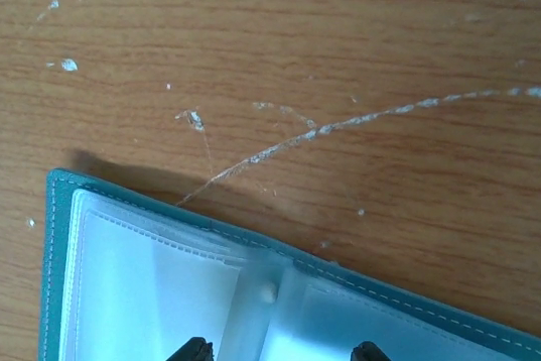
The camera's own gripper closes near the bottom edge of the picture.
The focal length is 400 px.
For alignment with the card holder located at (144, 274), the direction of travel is left.
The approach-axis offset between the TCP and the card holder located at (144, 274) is 2 cm.
